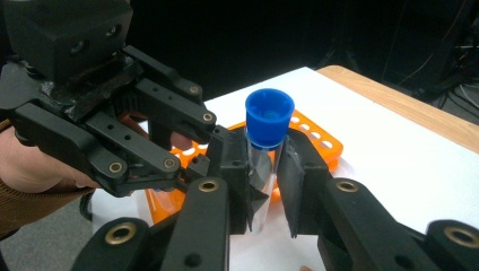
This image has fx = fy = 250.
longest extent of the blue cap: 2 centimeters
estimated depth of the blue cap: 7 centimeters
